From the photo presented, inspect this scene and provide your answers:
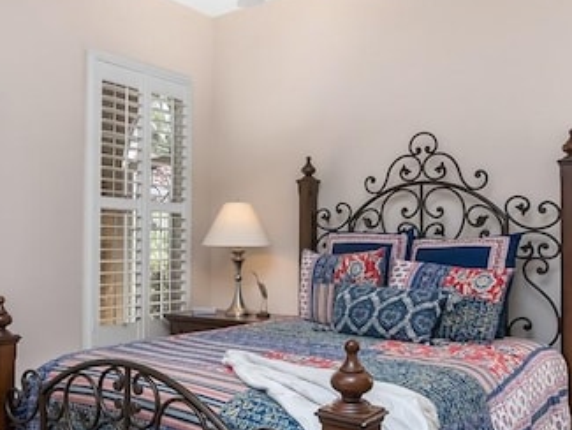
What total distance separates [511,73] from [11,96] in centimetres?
266

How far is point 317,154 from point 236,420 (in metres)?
2.67

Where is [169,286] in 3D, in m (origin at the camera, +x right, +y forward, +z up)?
(-0.80, 4.28, -0.49)

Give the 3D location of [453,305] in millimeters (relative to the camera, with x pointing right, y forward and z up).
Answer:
(747, 2933, -413)

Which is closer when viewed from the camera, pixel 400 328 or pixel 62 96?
pixel 400 328

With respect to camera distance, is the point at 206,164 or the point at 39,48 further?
the point at 206,164

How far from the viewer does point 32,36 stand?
3.49 metres

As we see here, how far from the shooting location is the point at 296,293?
418 centimetres

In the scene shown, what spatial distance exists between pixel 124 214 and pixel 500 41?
2.38 meters

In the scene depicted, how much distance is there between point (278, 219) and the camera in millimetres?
4326

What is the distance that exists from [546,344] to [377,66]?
1837 millimetres

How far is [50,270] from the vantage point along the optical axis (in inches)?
139

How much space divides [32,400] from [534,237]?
2.52 m

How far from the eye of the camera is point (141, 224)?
4.07 metres

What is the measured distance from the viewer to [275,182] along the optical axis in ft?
14.3

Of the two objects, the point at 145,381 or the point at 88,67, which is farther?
the point at 88,67

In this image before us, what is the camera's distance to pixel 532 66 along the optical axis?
11.1 ft

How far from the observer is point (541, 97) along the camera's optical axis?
336 cm

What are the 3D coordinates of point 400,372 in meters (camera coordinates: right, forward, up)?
(0.37, 2.11, -0.52)

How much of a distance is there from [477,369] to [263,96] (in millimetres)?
2687

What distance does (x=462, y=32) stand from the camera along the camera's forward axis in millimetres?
3625

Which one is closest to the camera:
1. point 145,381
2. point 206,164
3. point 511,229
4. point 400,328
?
point 145,381

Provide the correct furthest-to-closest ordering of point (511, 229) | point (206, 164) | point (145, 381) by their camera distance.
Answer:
point (206, 164), point (511, 229), point (145, 381)
